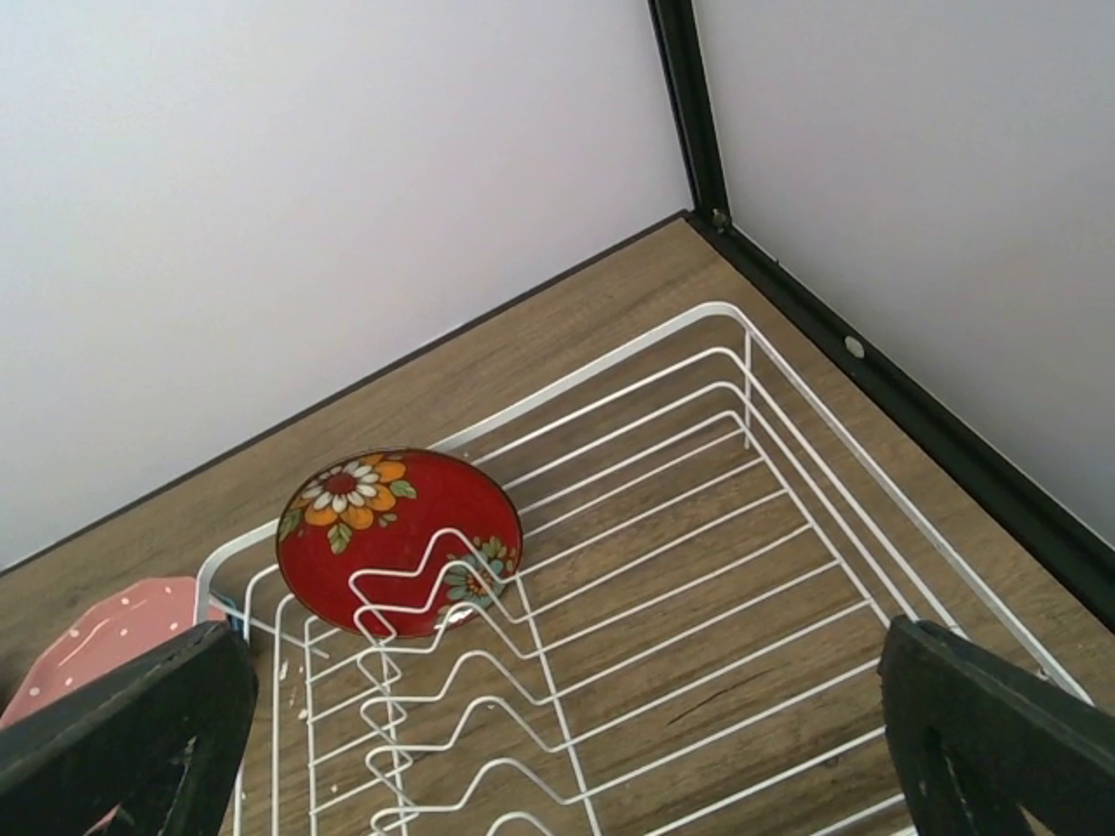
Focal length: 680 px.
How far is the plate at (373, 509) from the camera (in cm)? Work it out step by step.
Actual size ≈ 15.6 cm
Opposite edges: (293, 592), (501, 491)
Size in pixels = √((501 - 293)² + (592 - 491)²) = 231 px
Distance = focal length × actual size / size in pixels = 680 × 15.6 / 231 = 45.9 cm
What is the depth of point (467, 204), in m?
0.681
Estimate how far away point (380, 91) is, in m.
0.588
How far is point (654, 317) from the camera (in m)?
0.637
